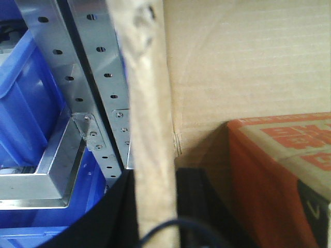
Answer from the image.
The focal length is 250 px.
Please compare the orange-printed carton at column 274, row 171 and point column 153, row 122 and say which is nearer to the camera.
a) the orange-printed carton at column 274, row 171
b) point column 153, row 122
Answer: b
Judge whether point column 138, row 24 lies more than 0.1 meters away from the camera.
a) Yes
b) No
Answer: b
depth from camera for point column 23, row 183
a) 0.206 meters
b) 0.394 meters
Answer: b
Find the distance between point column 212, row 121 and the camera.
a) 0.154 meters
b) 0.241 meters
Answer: b
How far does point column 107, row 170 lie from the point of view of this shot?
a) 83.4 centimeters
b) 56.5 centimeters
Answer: b
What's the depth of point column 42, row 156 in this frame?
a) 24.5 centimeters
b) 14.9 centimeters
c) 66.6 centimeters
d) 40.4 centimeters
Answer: d
